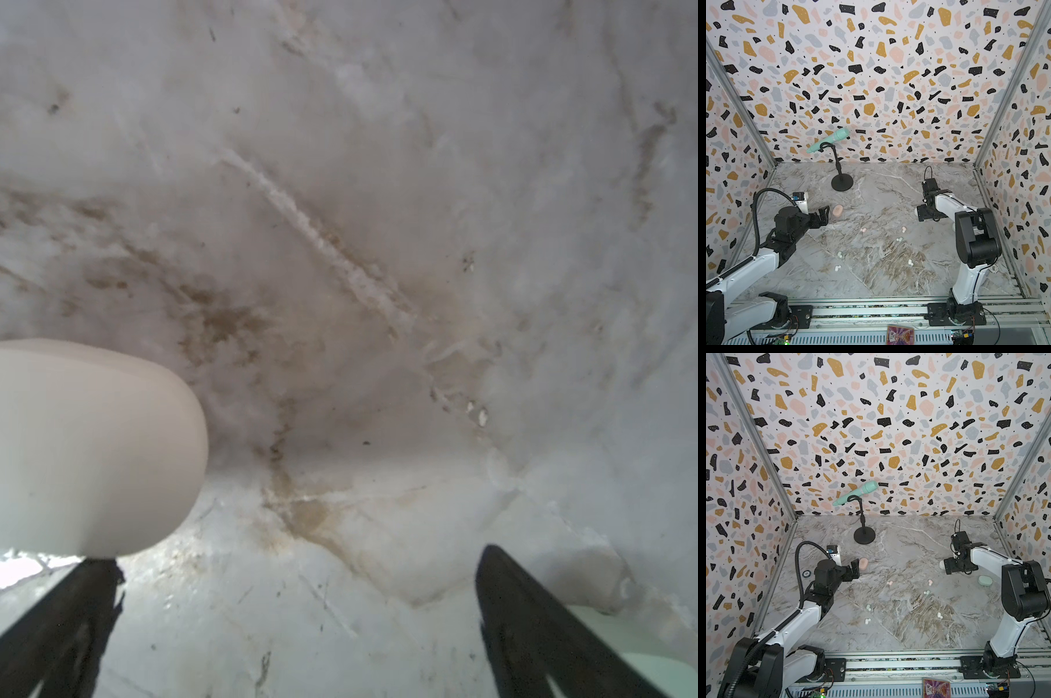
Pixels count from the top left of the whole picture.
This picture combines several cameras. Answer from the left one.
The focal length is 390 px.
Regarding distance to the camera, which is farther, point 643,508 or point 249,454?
point 643,508

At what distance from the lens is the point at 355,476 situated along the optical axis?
123mm

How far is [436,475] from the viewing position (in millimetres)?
132

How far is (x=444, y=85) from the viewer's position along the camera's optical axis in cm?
11.3

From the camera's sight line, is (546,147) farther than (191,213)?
Yes

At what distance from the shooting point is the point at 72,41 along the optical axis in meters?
0.083

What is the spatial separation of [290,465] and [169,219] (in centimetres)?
7.3

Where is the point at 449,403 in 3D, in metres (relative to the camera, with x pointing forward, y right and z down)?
(0.129, 0.031, 0.016)

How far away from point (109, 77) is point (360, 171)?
0.217ft

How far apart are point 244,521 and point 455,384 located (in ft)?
0.249

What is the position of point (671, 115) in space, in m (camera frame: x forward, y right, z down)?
(0.138, 0.101, -0.070)

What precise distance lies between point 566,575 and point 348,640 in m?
0.083

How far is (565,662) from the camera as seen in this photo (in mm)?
70

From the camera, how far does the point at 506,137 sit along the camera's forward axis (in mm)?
122

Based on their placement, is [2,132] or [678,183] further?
[678,183]

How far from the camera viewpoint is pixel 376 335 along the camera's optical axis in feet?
0.386

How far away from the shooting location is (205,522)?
11.0 centimetres

